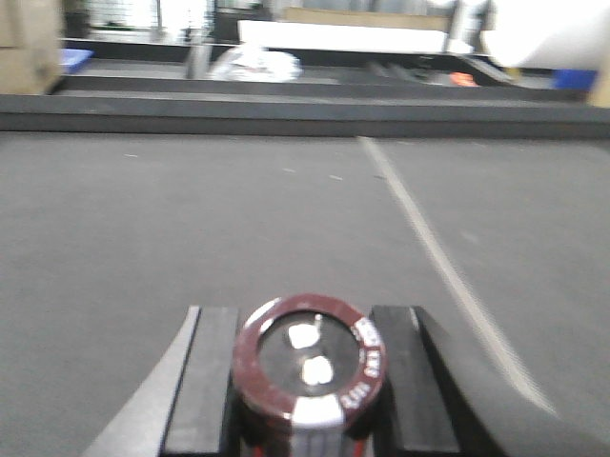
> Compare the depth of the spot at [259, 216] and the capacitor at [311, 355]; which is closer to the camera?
the capacitor at [311, 355]
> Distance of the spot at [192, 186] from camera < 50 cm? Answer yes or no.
no
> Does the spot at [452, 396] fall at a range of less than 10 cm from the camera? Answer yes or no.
yes
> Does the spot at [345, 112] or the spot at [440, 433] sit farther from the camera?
the spot at [345, 112]
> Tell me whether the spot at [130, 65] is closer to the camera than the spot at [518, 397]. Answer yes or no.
no
